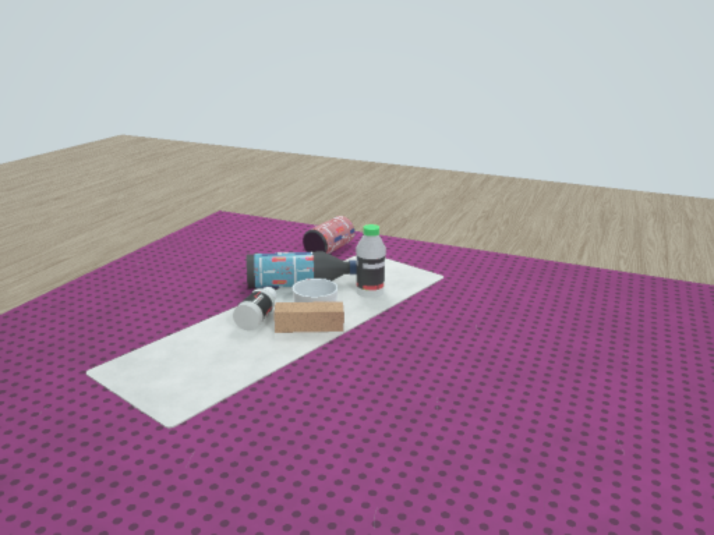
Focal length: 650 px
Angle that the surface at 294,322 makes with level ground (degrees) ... 90
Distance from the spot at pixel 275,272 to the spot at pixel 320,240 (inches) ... 8
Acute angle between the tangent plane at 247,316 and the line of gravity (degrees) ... 1
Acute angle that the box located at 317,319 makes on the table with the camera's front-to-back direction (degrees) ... 86
